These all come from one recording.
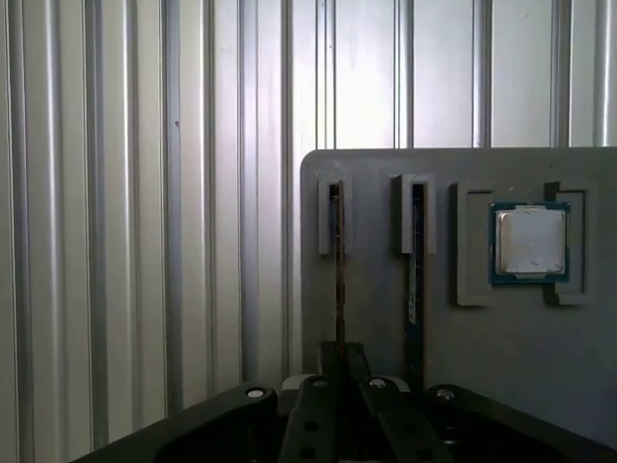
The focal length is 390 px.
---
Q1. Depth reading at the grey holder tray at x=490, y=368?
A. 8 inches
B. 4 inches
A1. A. 8 inches

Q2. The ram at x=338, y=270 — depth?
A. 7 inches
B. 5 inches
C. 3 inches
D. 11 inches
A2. A. 7 inches

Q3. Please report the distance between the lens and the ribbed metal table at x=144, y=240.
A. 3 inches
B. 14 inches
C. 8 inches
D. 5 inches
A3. C. 8 inches

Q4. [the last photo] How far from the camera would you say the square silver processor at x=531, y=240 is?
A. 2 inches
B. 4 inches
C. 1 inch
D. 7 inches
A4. D. 7 inches

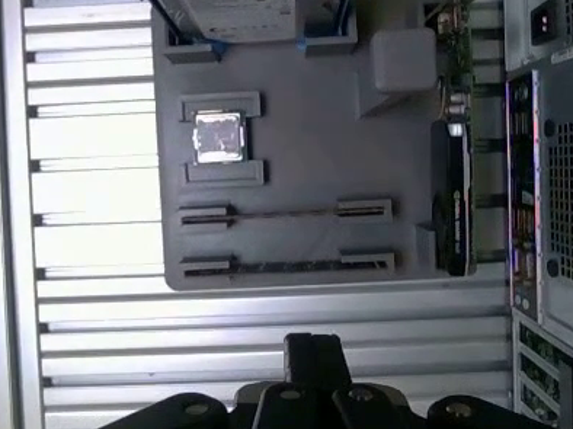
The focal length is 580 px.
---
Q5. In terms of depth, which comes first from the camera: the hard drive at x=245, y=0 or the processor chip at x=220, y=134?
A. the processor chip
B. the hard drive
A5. B. the hard drive

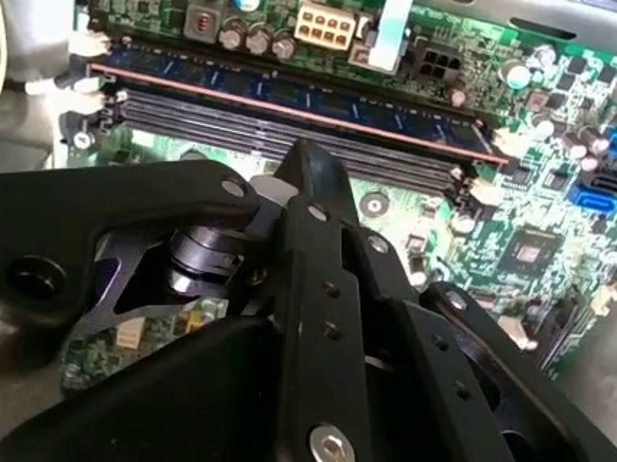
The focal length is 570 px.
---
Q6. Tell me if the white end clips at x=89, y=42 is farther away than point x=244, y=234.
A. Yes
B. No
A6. A. Yes

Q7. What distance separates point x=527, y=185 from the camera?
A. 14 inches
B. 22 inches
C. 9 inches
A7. C. 9 inches

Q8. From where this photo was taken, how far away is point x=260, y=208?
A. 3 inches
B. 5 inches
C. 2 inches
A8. B. 5 inches

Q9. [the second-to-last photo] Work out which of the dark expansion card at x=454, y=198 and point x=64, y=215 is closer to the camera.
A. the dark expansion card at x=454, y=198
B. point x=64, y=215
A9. A. the dark expansion card at x=454, y=198

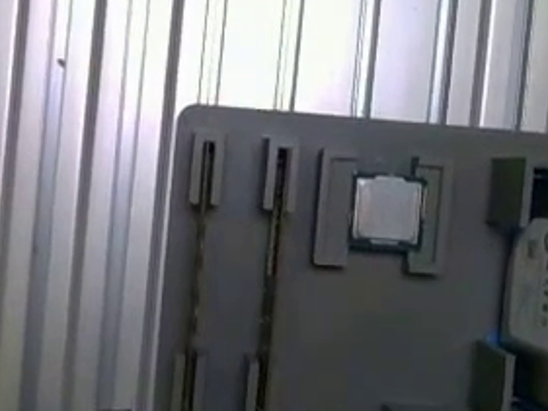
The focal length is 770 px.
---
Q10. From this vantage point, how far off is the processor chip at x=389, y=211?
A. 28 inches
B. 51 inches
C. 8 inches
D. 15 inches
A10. D. 15 inches

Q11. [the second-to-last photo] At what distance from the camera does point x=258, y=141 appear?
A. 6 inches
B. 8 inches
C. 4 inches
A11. B. 8 inches

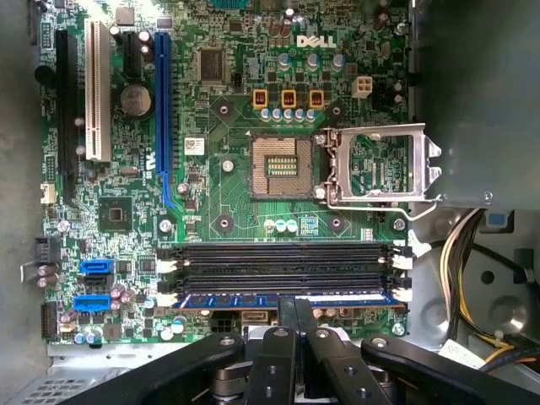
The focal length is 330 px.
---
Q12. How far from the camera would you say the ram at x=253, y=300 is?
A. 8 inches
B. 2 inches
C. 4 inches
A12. A. 8 inches

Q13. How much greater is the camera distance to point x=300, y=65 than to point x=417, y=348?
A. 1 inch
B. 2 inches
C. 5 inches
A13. C. 5 inches

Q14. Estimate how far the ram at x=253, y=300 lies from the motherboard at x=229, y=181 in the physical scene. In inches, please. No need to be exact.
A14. 3 inches

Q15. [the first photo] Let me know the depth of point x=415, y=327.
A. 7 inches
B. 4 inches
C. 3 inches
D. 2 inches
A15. A. 7 inches

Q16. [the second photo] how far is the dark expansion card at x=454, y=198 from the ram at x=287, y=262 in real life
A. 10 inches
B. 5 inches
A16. B. 5 inches

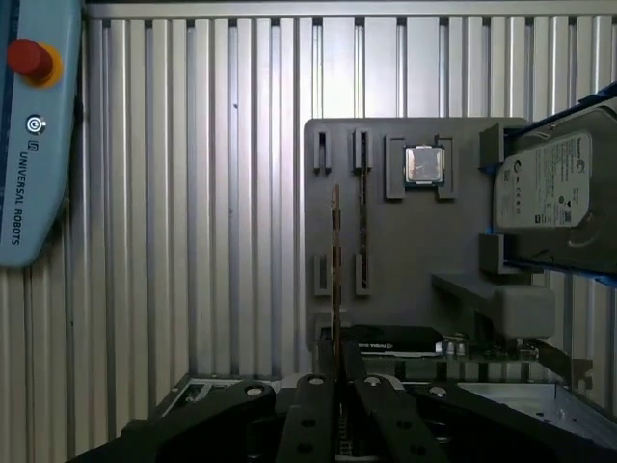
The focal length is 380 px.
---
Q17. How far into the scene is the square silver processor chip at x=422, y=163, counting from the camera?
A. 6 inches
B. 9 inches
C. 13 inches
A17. C. 13 inches

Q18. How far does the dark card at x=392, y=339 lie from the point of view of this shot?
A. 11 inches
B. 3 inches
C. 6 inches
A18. A. 11 inches

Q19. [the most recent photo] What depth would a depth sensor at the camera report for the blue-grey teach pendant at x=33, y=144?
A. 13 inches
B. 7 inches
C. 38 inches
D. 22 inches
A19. A. 13 inches

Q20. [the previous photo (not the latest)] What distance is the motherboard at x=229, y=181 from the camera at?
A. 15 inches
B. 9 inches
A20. B. 9 inches

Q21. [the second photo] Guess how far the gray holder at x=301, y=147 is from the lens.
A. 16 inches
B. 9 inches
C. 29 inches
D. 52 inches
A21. A. 16 inches

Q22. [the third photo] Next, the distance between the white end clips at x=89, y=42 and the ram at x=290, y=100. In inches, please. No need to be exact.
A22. 3 inches

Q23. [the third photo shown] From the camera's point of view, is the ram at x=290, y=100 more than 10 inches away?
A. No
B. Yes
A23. A. No

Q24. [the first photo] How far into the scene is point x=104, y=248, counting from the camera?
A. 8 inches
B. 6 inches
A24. A. 8 inches

